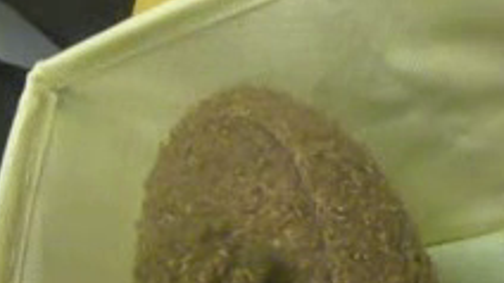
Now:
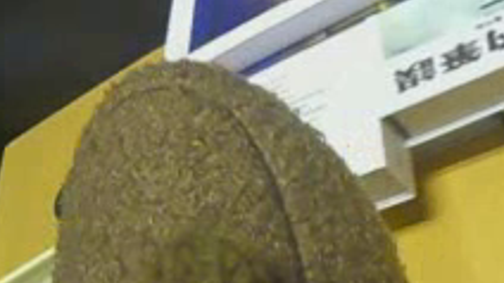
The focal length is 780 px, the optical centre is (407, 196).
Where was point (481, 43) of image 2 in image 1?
out of view
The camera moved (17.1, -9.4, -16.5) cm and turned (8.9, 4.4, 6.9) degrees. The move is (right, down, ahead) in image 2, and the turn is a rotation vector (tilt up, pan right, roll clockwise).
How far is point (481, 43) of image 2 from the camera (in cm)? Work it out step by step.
Same point in image 1: out of view, so can't triangulate
Depth by eye ≈ 40.4 cm
